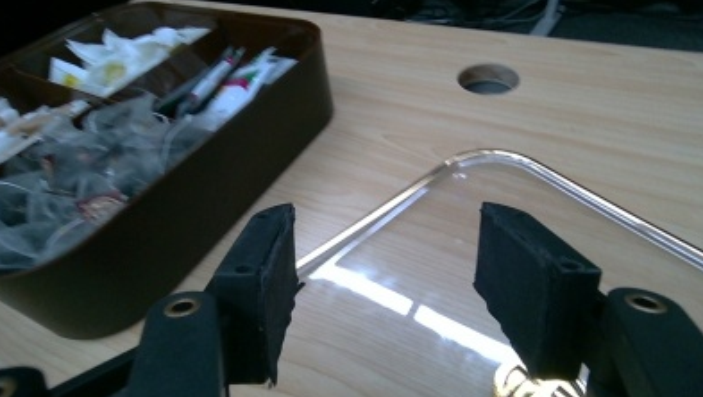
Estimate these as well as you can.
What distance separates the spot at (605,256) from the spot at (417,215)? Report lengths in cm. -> Roughly 10.1 centimetres.
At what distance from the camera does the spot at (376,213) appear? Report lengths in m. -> Roughly 0.240 metres.
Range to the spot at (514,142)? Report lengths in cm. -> Roughly 27.0 centimetres.
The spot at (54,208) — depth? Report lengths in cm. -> Roughly 21.0 centimetres.
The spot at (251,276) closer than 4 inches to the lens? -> Yes.
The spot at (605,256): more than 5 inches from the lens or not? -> Yes.
